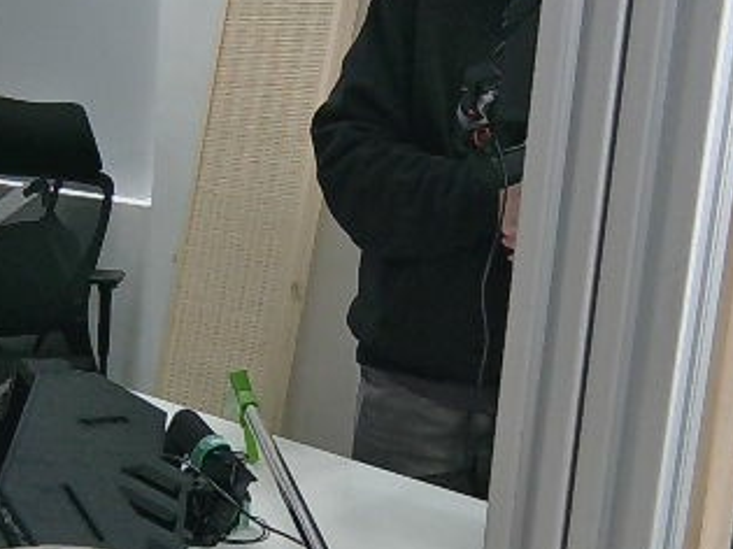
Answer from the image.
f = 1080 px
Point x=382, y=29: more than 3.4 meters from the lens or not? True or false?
False

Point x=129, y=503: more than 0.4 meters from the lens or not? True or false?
True

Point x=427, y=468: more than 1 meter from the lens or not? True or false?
True

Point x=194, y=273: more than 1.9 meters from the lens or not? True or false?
True

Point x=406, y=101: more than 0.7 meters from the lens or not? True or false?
True

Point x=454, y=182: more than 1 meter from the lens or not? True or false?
True

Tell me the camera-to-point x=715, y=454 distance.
Measured from the camera, point x=715, y=454 is 0.97 meters away.

